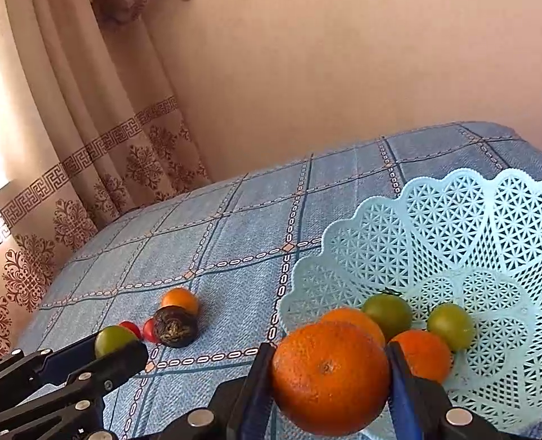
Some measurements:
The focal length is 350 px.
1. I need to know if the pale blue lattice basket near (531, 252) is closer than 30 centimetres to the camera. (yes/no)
Yes.
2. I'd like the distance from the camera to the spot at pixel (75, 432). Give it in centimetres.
10 centimetres.
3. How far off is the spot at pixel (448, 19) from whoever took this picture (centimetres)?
90 centimetres.
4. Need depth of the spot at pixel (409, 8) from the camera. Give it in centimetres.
92 centimetres.
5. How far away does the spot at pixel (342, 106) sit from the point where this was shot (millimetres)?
1140 millimetres.
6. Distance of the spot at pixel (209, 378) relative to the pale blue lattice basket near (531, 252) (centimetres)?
27 centimetres.
